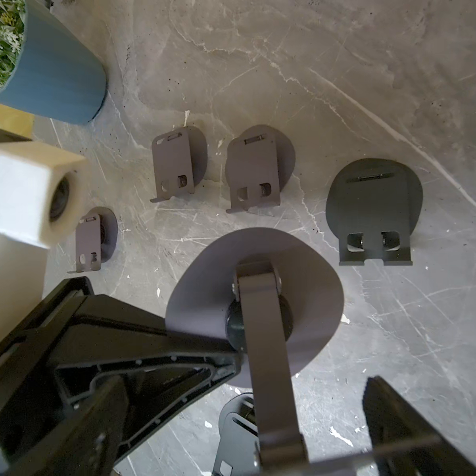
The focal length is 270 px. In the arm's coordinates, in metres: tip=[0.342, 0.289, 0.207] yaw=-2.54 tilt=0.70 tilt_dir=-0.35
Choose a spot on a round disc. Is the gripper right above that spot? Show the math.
Round disc: at (319, 321)
Where the gripper would land: (326, 311)
Offset right in the picture ~ 0.020 m (measured parallel to the ground, though from here the point appears left of the landing spot)
Offset up in the picture ~ 0.019 m (measured parallel to the ground, though from here the point appears below the landing spot)
Picture right, in the arm's axes = (cos(yaw), sin(yaw)) = (cos(-2.54), sin(-2.54)) = (-0.824, -0.566)
Picture up, in the arm's axes = (-sin(yaw), cos(yaw)) = (0.566, -0.824)
Move = offset right * picture right + offset up * picture up = 0.020 * (-0.824, -0.566) + 0.019 * (0.566, -0.824) = (-0.006, -0.027) m
Target = tip + move = (0.342, 0.289) + (-0.006, -0.027) = (0.336, 0.262) m
Length of the move = sqrt((-0.006)**2 + (-0.027)**2) = 0.028 m
Lined up (within 0.02 m)? 0.028 >= 0.02, so no
